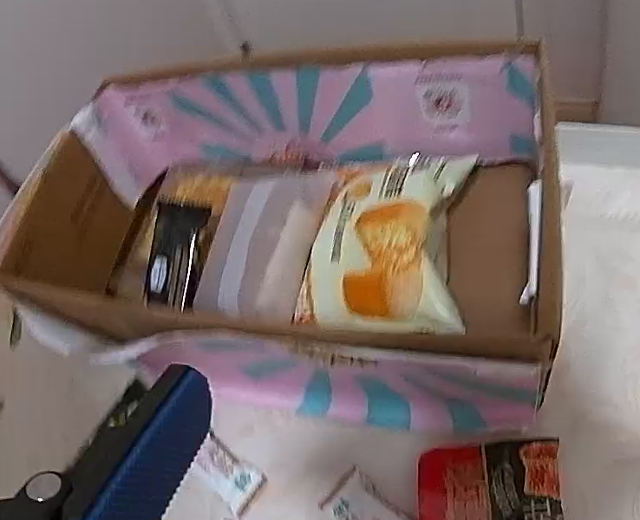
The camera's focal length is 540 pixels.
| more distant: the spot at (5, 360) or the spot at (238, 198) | spot at (5, 360) |
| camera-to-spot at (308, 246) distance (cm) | 29.4 |
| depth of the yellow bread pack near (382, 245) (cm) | 26.9 |
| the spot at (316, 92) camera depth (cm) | 31.1 |
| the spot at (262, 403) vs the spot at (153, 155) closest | spot at (262, 403) |
